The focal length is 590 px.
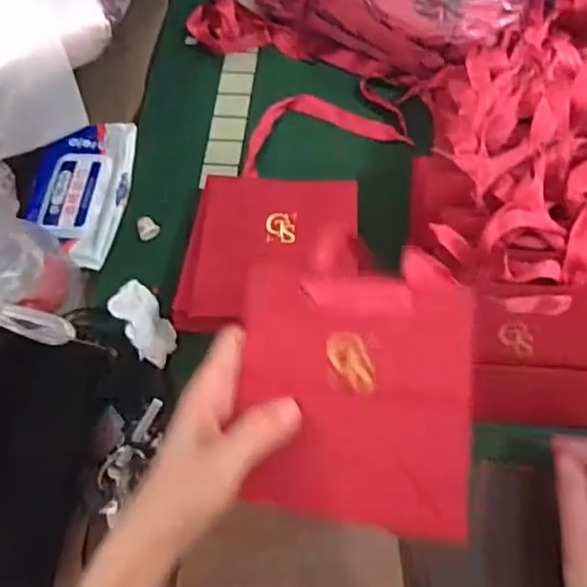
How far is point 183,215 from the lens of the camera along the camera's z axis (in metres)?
0.603

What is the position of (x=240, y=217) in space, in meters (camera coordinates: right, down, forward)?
(-0.048, -0.071, 0.536)

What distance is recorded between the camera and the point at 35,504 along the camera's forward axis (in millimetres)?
545

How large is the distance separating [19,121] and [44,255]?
0.181 m

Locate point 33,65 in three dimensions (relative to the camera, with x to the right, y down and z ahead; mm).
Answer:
(-165, -144, 360)

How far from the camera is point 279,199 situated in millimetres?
546

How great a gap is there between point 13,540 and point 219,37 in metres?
0.529

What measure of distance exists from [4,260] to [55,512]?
22.9cm

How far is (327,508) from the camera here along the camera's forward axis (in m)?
0.361

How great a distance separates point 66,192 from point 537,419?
487 mm

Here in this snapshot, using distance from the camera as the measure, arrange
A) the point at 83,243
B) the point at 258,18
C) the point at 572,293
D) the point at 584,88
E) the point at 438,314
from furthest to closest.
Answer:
the point at 258,18
the point at 83,243
the point at 584,88
the point at 572,293
the point at 438,314

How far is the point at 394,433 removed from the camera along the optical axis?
14.31 inches

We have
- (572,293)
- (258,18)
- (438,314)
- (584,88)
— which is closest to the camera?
(438,314)

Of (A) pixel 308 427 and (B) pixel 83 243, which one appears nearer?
(A) pixel 308 427

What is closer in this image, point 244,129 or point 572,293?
point 572,293

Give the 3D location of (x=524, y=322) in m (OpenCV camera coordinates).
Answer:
(0.176, 0.020, 0.455)

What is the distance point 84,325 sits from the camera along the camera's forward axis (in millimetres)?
547

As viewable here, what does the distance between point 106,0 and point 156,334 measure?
292 mm

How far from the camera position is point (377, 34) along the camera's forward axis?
1.849 ft

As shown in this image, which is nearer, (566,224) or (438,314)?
(438,314)

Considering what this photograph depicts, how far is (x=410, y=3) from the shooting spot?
0.534 metres

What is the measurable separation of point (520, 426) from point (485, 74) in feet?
0.974

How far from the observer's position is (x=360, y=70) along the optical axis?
63.4 cm
